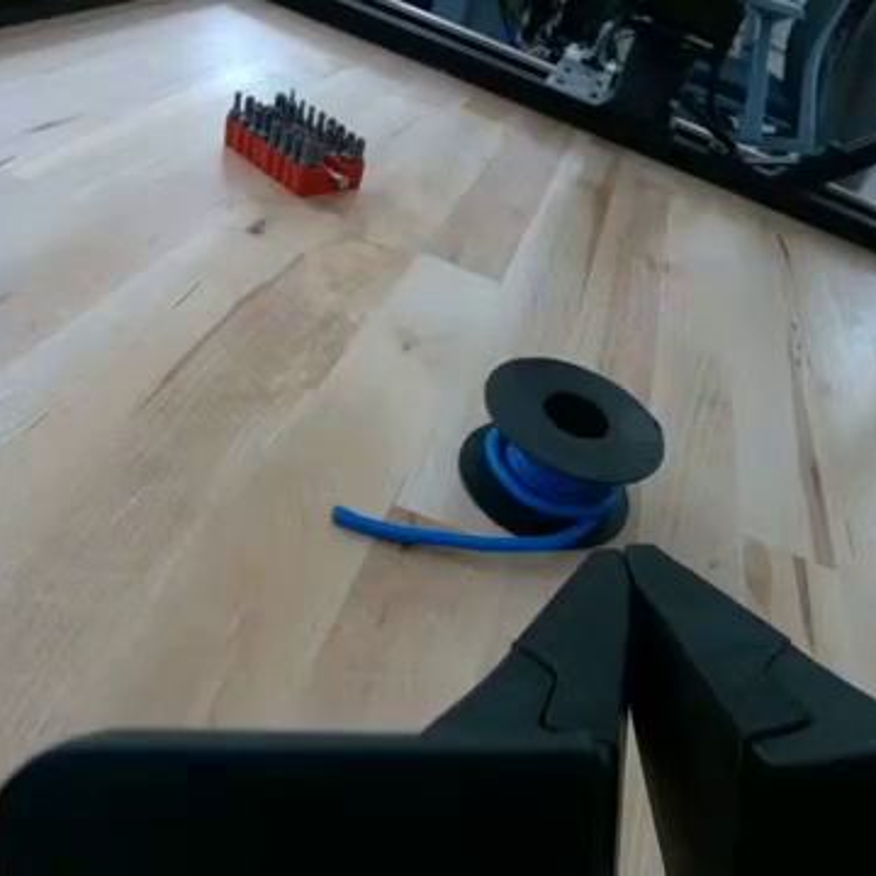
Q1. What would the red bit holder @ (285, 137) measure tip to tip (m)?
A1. 0.074 m

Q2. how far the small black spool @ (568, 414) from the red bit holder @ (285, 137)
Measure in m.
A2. 0.233 m

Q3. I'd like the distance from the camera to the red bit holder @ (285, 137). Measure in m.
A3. 0.404 m

